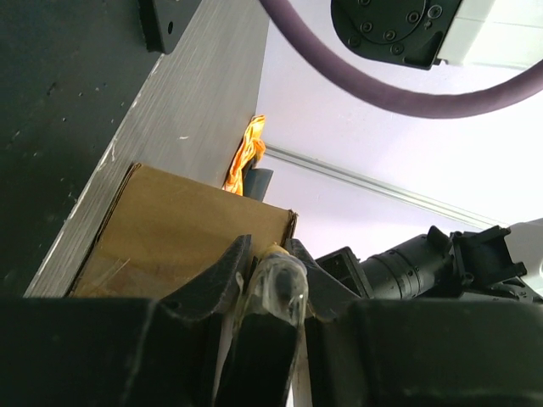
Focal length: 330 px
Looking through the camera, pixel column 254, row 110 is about 72.6 centimetres away.
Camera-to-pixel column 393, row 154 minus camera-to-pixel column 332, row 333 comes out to 83.1 centimetres.
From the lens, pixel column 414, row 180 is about 95.2 centimetres away.
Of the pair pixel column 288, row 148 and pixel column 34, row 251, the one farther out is pixel column 288, row 148.
